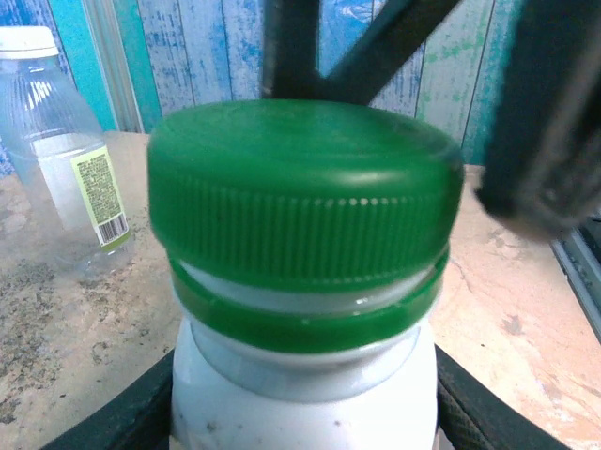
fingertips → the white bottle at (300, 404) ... 0.038 metres
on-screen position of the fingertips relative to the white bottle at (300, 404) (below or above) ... above
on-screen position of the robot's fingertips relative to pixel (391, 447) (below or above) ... above
